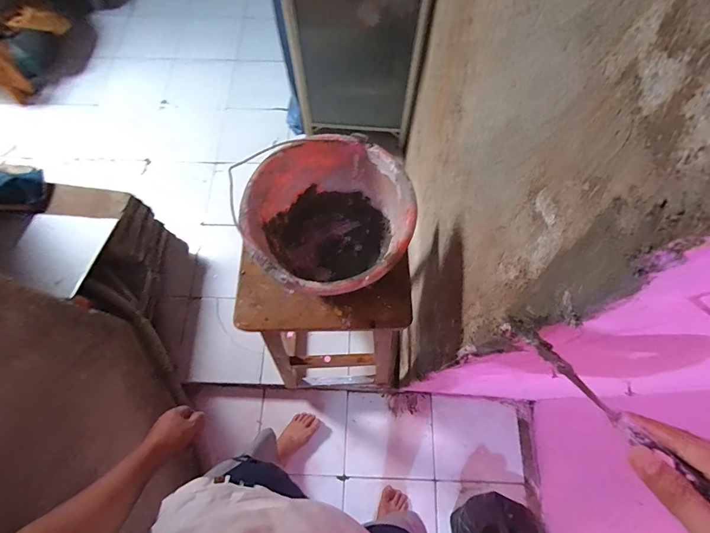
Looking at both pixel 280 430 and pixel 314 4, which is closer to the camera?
pixel 314 4

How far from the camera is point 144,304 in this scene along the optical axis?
1.32m

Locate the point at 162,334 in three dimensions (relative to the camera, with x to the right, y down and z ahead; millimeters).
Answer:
(-713, 251, 1359)

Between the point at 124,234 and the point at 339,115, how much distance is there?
864 mm

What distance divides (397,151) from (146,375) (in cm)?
124.5

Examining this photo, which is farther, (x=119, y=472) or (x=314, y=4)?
(x=314, y=4)

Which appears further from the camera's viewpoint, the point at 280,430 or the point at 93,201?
the point at 280,430

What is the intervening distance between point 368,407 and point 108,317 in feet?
2.88

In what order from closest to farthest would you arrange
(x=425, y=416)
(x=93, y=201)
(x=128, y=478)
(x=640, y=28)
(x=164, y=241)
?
(x=640, y=28), (x=128, y=478), (x=93, y=201), (x=425, y=416), (x=164, y=241)

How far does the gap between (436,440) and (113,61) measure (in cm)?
217.5

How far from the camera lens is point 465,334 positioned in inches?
19.92

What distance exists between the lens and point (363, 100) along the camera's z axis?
132.7 centimetres

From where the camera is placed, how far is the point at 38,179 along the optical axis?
3.885ft

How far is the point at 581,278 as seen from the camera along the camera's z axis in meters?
0.25

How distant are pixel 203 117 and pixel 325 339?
3.924 feet

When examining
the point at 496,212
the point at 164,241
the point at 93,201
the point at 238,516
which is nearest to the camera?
the point at 238,516

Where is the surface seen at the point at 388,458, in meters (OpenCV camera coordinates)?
(0.115, 0.659, 1.260)

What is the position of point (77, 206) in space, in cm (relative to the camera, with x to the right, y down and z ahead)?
(-88.2, -19.1, 116.4)

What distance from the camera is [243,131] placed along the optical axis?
177.8 cm

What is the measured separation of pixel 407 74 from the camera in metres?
1.24

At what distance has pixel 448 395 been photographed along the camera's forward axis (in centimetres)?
131.8

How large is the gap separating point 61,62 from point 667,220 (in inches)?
99.21

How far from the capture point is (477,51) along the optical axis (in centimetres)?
55.9
